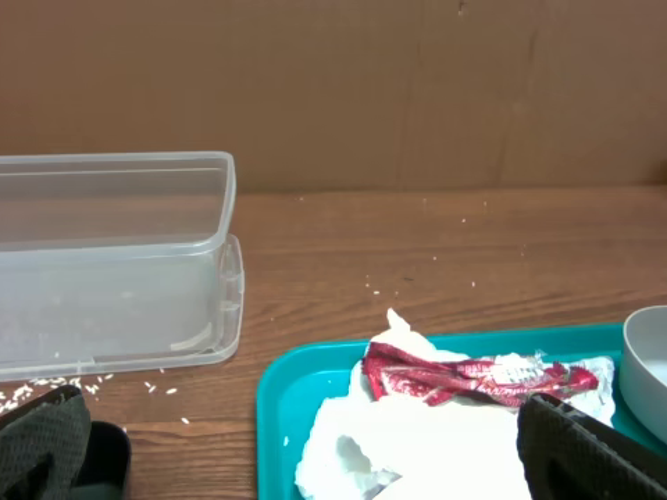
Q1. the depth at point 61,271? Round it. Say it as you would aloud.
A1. eleven inches

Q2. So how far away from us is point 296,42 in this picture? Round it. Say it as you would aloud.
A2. twenty-one inches

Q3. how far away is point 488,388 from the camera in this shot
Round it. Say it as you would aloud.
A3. eleven inches

